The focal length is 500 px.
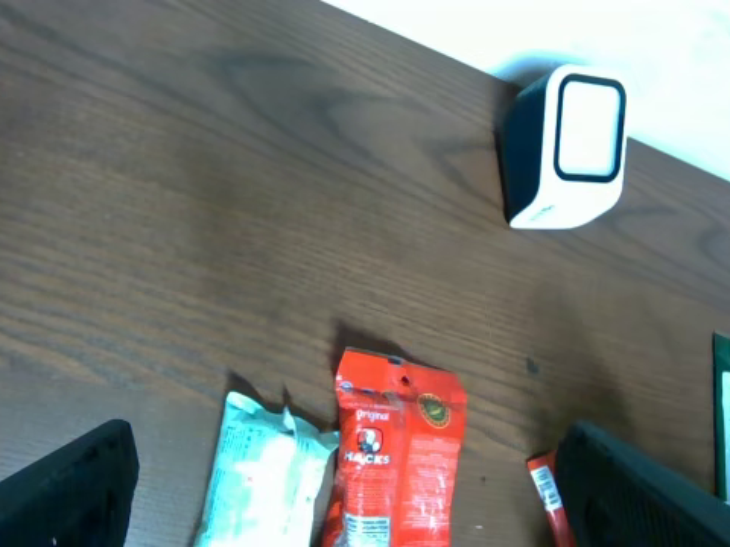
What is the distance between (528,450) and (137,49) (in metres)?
0.448

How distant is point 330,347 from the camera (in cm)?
37.4

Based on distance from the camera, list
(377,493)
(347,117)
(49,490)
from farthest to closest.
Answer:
(347,117) > (377,493) > (49,490)

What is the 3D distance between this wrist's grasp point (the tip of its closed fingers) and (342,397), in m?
0.250

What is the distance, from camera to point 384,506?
0.328 metres

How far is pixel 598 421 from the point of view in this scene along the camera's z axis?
17.84 inches

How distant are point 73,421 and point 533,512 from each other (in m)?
0.356

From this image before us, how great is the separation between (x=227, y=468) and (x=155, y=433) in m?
0.055

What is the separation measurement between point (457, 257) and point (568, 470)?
34.5 cm

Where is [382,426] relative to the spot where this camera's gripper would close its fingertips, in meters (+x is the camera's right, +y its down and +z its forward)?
(0.017, 0.070, 0.240)

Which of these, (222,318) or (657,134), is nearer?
(222,318)

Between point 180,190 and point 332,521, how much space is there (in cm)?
25.3

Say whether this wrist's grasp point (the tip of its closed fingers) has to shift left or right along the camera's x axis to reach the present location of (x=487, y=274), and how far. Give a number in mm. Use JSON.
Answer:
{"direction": "right", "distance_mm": 112}

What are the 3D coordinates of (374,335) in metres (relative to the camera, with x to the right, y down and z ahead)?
(0.007, 0.048, 0.390)

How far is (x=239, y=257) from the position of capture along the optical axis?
362 mm

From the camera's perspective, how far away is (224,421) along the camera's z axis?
32.0cm

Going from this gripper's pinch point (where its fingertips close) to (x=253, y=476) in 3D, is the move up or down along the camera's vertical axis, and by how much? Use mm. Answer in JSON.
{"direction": "down", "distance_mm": 95}

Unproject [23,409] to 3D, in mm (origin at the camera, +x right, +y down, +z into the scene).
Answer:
(-212, 84, 293)

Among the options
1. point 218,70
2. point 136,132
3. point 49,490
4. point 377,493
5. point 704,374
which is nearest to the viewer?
point 49,490

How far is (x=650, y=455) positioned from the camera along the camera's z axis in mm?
467

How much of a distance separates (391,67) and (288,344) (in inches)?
10.46

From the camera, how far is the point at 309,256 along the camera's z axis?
0.383 meters

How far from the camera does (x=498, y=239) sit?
1.483 ft

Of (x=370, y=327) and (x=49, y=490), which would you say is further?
(x=370, y=327)

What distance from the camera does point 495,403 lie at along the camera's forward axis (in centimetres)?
41.8

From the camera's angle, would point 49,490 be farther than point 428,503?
No

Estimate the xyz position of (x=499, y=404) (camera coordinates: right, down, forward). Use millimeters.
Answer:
(112, 110, 419)
